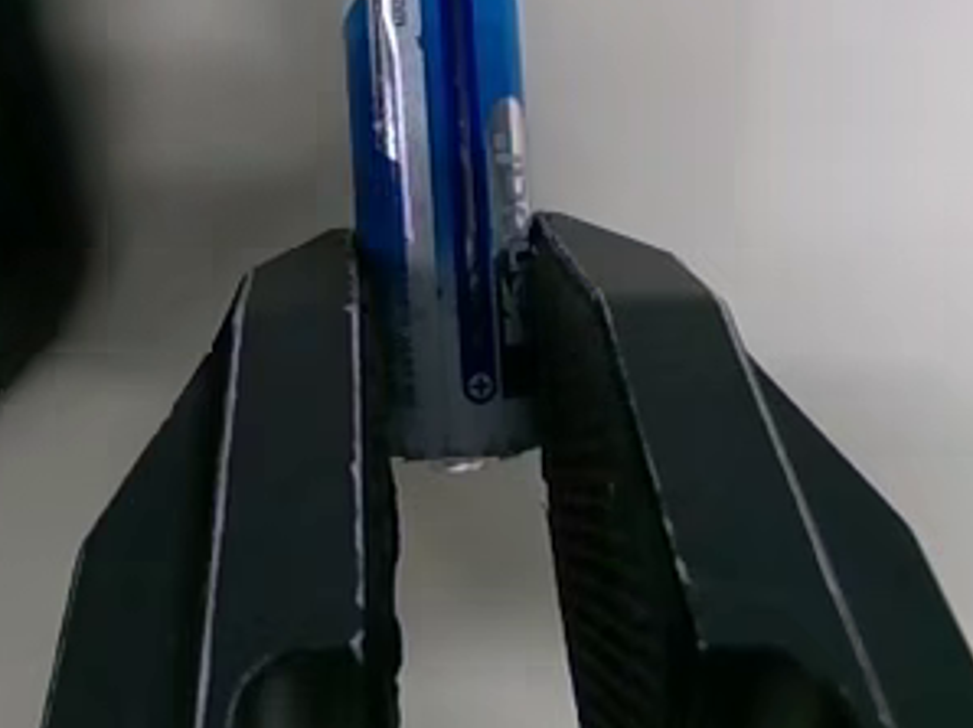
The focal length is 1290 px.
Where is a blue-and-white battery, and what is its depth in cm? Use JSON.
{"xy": [435, 83], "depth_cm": 9.2}
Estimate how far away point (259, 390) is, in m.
0.073
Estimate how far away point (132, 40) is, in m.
0.111
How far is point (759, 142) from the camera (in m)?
0.122
